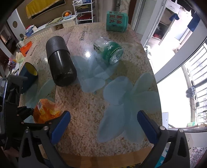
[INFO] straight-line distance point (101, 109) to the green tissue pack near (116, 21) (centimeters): 33
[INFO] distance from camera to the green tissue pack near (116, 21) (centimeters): 24
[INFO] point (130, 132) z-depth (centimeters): 18
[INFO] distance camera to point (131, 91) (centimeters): 22
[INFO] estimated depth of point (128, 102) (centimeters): 21
